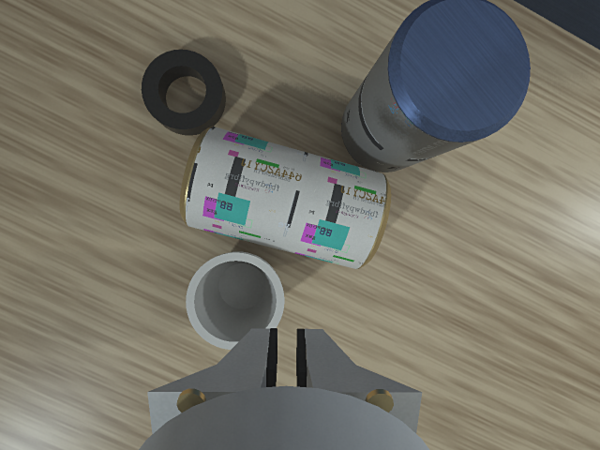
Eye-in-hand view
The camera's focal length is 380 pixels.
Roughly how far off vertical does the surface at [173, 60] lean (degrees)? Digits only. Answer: 90
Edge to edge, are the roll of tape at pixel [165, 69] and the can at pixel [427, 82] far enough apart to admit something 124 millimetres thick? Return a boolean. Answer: False
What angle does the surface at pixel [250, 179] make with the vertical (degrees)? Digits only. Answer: 83
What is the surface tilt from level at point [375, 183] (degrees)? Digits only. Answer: 43
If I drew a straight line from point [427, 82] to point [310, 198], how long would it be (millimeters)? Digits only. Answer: 86
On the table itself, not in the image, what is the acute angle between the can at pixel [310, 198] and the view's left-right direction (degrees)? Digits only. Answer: 15
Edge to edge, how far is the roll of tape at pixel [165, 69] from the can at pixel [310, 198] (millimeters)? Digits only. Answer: 12
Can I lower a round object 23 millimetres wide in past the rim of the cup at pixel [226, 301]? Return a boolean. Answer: True
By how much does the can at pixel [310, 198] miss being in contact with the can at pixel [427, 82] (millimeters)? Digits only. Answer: 6
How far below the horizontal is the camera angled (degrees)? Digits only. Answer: 86
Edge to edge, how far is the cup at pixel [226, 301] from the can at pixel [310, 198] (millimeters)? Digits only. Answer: 7
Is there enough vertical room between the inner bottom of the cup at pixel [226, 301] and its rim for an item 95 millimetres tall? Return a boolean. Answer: False
